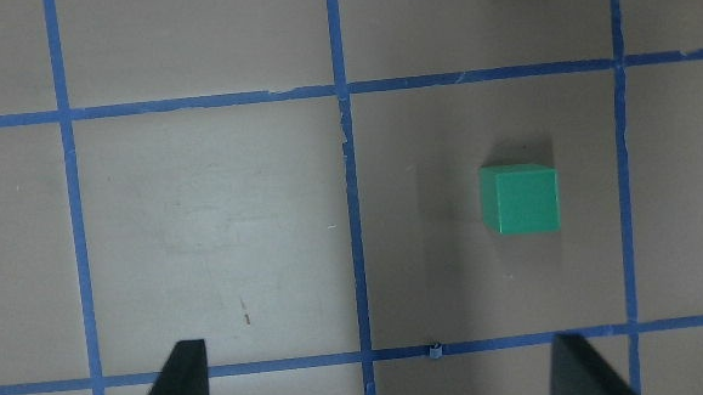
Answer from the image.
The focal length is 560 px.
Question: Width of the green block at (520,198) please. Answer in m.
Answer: about 0.059 m

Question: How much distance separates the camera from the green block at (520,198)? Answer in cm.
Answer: about 44.3 cm

